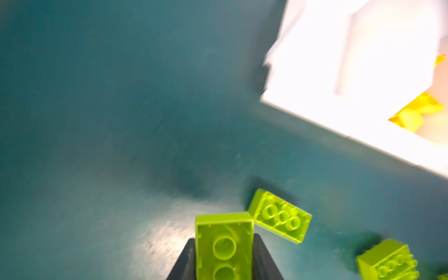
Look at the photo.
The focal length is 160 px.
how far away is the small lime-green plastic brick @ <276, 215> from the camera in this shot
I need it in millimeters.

174 millimeters

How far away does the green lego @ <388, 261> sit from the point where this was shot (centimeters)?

20.9 centimeters

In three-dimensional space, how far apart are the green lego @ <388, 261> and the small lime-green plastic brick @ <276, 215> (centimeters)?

18.1 centimeters

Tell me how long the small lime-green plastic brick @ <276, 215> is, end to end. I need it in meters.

0.072 meters

